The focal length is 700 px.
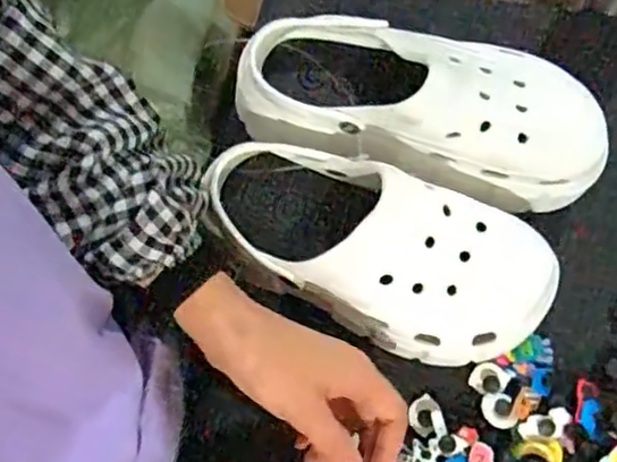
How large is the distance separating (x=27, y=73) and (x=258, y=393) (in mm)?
208

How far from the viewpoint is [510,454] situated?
0.47 meters

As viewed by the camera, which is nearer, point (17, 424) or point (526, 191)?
point (17, 424)

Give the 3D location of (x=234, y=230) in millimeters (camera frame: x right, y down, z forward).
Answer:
(-47, 0, 447)

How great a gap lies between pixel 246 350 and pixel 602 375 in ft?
0.83

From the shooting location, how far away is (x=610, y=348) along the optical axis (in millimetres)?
493

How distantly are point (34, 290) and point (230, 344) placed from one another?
136 millimetres

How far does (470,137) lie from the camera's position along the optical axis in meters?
0.46

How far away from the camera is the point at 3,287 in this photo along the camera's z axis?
27.3 cm

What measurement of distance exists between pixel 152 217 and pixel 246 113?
0.567 feet

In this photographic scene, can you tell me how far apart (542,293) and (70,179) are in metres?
0.30

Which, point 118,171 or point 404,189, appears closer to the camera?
point 118,171

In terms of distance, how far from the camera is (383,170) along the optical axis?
0.43 m

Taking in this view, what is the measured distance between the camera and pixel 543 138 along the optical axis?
463 millimetres

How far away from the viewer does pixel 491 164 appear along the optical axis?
47.1 centimetres

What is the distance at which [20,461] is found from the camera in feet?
1.02

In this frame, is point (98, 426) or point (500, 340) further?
point (500, 340)

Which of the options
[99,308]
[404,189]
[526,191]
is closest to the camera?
[99,308]

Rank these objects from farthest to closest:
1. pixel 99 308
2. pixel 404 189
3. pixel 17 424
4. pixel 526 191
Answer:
pixel 526 191 > pixel 404 189 > pixel 99 308 > pixel 17 424

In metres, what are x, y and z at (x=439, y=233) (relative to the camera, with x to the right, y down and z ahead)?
(0.082, 0.002, 0.442)

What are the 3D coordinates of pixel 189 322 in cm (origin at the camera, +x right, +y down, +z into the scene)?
(-6.7, 5.2, 40.0)

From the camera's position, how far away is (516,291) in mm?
453

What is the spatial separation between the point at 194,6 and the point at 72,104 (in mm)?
591
